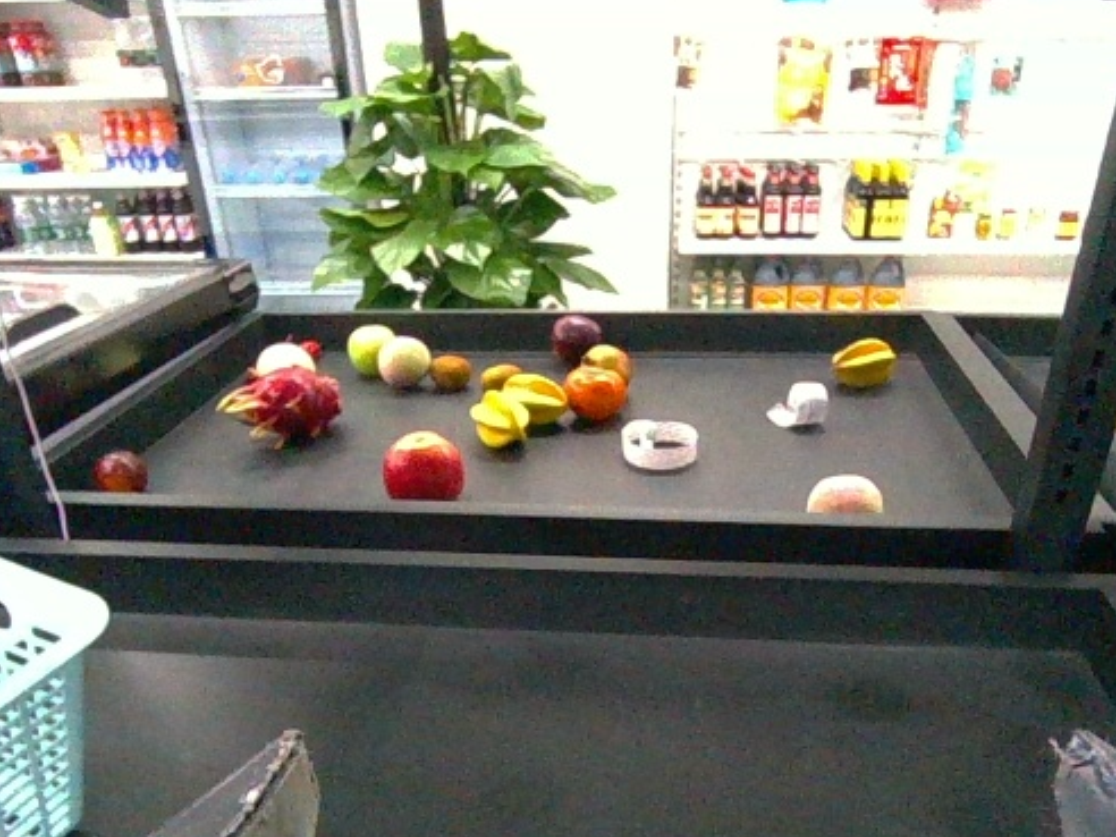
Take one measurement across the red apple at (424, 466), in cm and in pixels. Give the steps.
True size ≈ 9.3 cm
Opposite edges: (384, 466), (463, 466)
Size in pixels = 463 - 384 = 79 px
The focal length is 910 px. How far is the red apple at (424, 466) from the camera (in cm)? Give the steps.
Distance = focal length × true size / size in pixels = 910 × 9.3 / 79 = 107.1 cm
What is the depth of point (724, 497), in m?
1.09
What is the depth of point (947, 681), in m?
0.76
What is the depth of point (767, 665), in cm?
79.1
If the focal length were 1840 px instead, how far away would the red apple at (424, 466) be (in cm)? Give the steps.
Distance = focal length × true size / size in pixels = 1840 × 9.3 / 79 = 216.6 cm
